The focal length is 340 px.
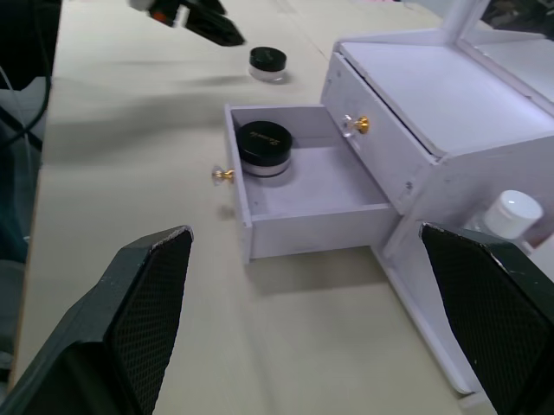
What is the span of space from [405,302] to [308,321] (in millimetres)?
77

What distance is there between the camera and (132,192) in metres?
0.304

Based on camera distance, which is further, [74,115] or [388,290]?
[74,115]

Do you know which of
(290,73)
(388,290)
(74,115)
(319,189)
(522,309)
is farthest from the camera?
(290,73)

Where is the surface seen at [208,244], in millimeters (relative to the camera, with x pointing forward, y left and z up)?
(278, 57, -31)

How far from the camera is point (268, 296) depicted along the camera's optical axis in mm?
255

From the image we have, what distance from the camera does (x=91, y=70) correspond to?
429 millimetres

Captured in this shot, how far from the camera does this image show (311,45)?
571 millimetres

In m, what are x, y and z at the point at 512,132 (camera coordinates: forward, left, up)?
(0.231, -0.161, 0.051)

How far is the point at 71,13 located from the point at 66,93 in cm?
23.9

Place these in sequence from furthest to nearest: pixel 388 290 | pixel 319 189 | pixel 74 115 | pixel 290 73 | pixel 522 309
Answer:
pixel 290 73 > pixel 74 115 > pixel 319 189 > pixel 388 290 > pixel 522 309

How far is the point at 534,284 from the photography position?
64mm

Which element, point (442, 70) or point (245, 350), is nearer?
point (245, 350)

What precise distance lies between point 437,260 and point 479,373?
3.0 cm

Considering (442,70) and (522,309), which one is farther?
(442,70)

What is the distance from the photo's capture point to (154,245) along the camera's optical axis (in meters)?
0.077

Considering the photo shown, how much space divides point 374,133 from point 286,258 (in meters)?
0.120

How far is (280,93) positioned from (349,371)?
35.1cm

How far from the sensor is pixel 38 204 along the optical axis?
0.929 feet

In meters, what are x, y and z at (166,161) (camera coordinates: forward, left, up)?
(0.336, 0.111, 0.045)

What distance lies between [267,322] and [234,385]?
4.7cm

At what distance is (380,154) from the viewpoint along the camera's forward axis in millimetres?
250

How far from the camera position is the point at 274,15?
63.4 cm
